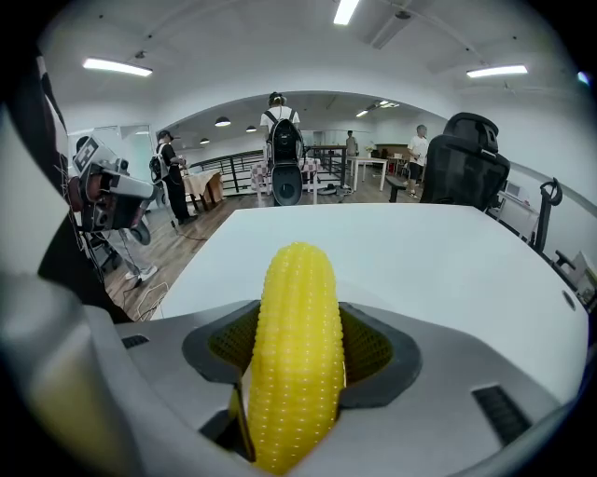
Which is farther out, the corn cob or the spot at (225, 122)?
spot at (225, 122)

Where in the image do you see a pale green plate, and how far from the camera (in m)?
Not visible

